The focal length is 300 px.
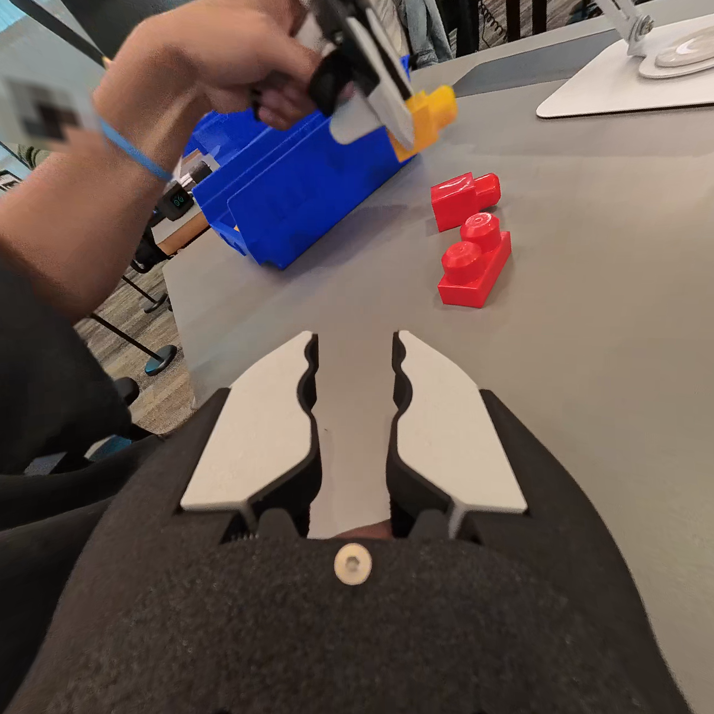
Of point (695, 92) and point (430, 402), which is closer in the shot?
point (430, 402)

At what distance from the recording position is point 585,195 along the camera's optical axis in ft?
0.792

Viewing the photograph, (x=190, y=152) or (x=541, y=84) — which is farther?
(x=190, y=152)

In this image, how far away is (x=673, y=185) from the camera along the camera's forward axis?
0.687ft

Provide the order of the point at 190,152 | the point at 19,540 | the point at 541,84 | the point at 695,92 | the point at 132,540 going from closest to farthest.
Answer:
the point at 132,540, the point at 19,540, the point at 695,92, the point at 541,84, the point at 190,152

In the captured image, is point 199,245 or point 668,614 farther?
point 199,245

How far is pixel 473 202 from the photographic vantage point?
26.9 centimetres

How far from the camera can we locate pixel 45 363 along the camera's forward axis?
22.7 cm

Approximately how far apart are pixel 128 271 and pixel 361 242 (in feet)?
14.539

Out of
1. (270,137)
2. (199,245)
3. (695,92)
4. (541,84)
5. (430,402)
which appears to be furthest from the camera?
(199,245)

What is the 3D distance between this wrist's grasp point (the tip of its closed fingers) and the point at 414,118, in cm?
22.7

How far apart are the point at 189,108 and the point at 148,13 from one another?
3910 millimetres

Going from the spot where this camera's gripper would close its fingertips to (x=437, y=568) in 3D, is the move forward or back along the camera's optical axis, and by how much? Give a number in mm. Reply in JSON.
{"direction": "back", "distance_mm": 95}

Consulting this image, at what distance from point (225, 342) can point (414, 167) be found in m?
0.339

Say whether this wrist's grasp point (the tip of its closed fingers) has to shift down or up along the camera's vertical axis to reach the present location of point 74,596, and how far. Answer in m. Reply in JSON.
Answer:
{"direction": "down", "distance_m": 0.049}

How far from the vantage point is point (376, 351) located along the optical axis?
23.9 cm

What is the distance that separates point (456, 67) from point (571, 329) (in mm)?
702

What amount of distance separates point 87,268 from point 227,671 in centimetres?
36.1

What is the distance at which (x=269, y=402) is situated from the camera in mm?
87

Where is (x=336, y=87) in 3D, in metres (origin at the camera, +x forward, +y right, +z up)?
(0.228, -0.016, 0.205)

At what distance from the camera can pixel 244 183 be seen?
0.487 metres

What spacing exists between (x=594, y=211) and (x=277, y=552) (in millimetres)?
298

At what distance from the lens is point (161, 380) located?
186.0cm

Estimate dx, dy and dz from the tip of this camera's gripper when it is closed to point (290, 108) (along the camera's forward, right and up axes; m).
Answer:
(0.124, -0.058, 0.212)

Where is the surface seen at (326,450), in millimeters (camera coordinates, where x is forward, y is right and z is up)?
(205, -21, -64)

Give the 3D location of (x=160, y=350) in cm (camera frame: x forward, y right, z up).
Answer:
(204.0, -133.9, 4.2)

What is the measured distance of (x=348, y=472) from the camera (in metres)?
0.188
